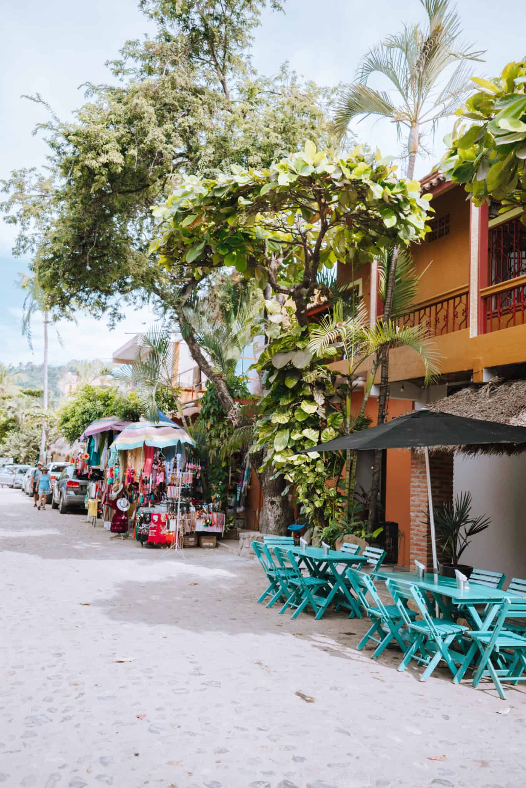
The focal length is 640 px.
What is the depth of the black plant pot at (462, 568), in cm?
684.8
